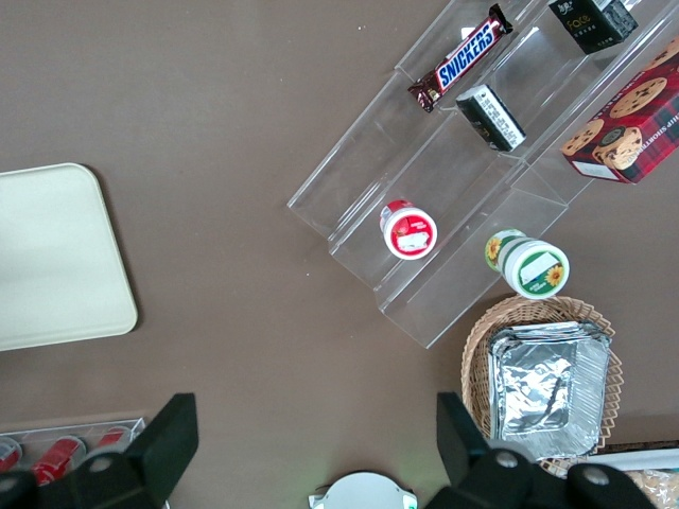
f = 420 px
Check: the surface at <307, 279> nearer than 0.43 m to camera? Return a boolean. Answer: False
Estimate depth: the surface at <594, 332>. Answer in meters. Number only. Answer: 0.594
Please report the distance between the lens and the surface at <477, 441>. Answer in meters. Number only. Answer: 0.109
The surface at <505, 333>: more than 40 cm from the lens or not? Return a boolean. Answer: True
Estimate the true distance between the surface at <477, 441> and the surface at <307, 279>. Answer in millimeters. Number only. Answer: 530
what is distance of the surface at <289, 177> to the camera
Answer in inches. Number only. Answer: 23.1
